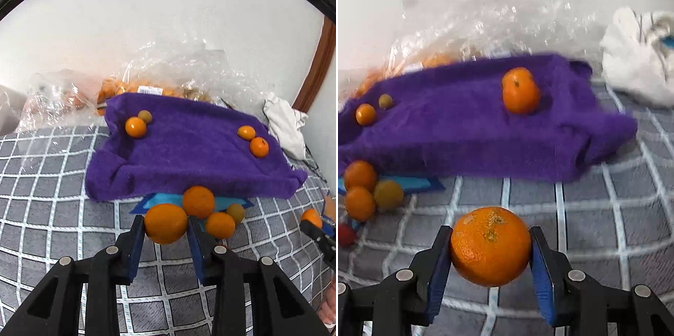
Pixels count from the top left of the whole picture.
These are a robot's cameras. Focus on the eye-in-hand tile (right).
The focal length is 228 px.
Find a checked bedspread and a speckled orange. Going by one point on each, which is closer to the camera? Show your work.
Checked bedspread: at (615, 219), depth ≈ 14.3 cm
Speckled orange: at (490, 246), depth ≈ 9.5 cm
Comparison: 9.5 < 14.3
Closer to the camera: speckled orange
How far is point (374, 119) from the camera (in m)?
0.32
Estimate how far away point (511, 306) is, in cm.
12.1
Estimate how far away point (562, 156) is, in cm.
16.6
